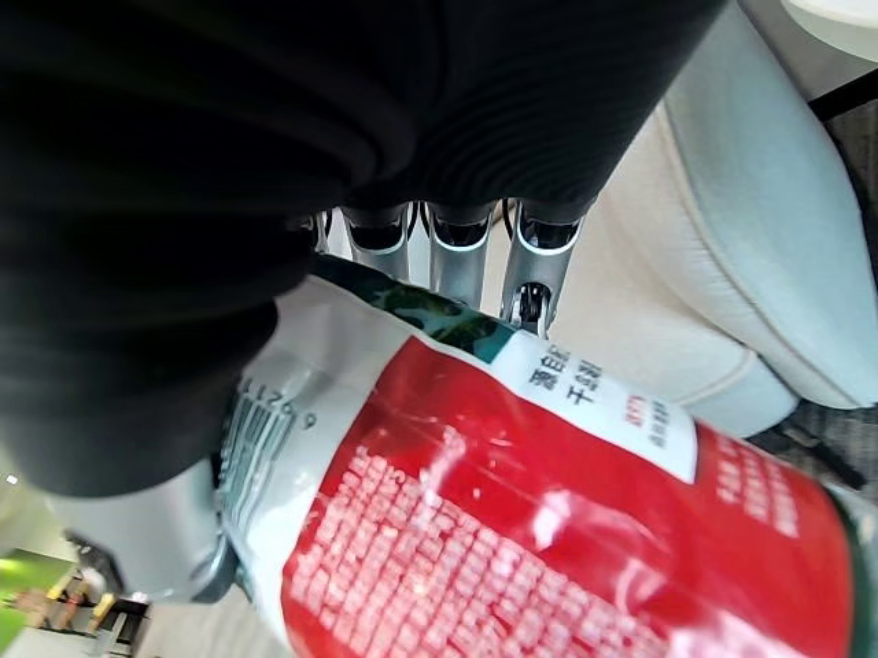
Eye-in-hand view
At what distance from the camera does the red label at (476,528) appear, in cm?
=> About 6.6 cm from the camera.
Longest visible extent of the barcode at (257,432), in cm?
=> Probably 2.2 cm.
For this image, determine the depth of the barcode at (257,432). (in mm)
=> 75 mm, roughly.
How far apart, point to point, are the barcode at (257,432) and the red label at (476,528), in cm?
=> Close to 4.2 cm.
